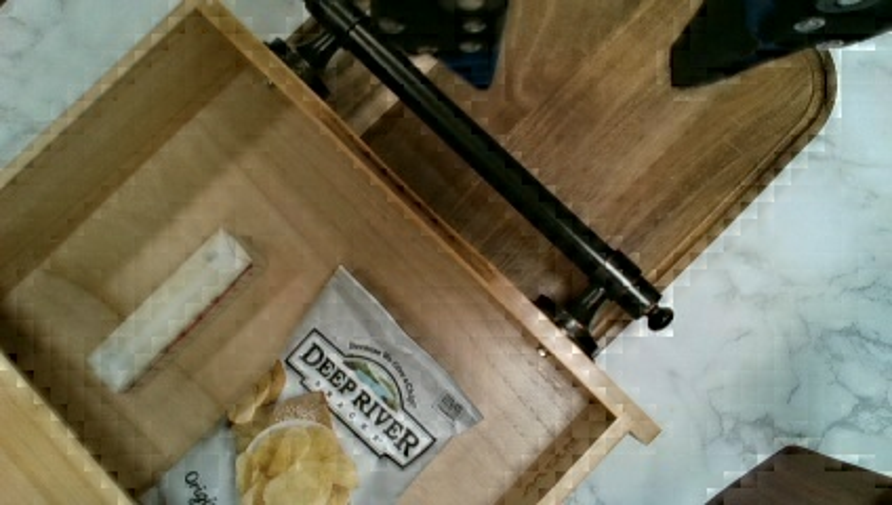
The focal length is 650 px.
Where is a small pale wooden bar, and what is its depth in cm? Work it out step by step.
Pixel: (167, 310)
Edges: (100, 380), (237, 243)
Apparent size = √((237 - 100)² + (380 - 243)²) = 194 px
Actual size ≈ 11.9 cm
Distance from the camera = focal length · actual size / apparent size = 650 · 11.9 / 194 = 39.9 cm
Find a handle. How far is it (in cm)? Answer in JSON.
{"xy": [495, 175], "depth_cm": 38.2}
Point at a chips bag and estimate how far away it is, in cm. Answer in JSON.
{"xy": [358, 411], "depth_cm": 38.7}
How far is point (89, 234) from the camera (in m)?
0.44
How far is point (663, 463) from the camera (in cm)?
43.1
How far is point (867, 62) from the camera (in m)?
0.46
